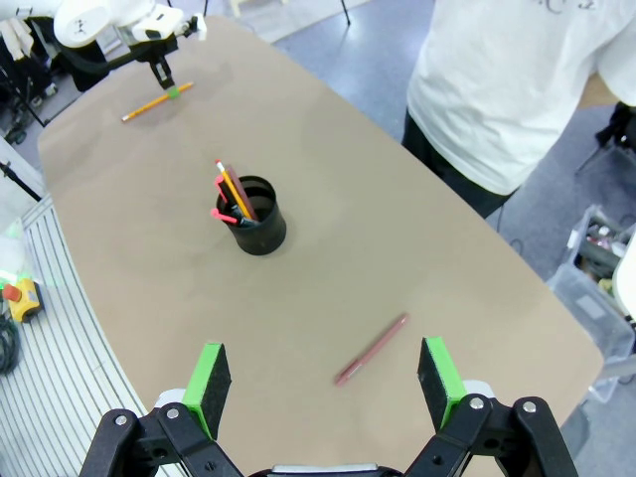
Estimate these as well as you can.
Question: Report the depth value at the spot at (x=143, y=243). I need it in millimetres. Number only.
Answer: 571

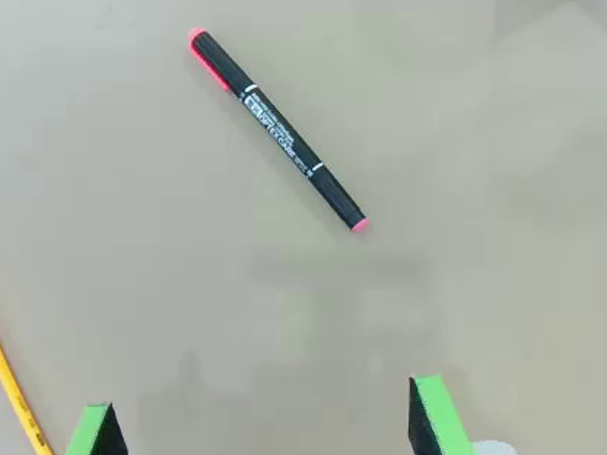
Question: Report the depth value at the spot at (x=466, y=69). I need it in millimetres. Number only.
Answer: 260

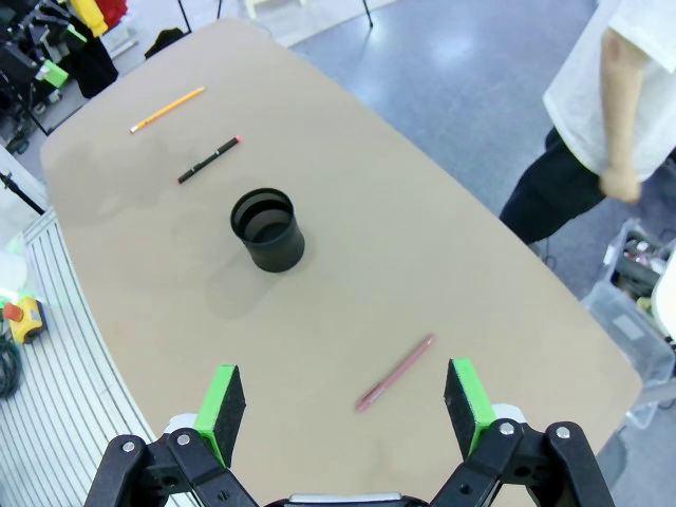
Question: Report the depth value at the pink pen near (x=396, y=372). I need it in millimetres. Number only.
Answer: 479

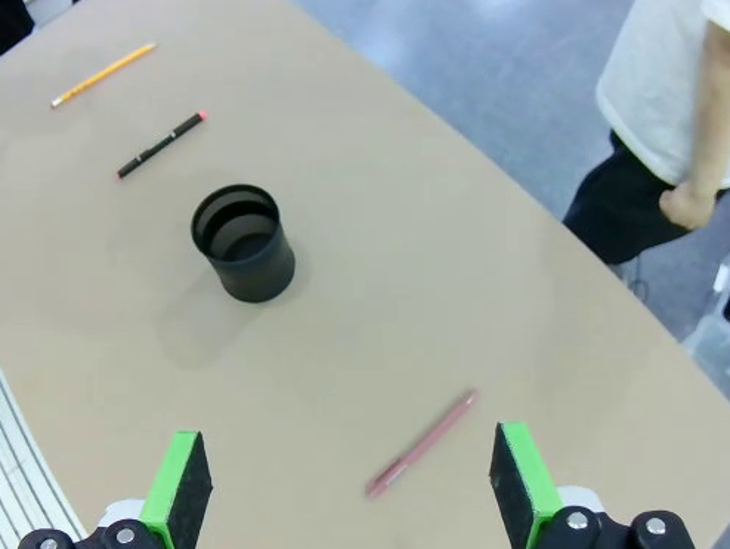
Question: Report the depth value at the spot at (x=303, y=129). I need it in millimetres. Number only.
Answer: 633

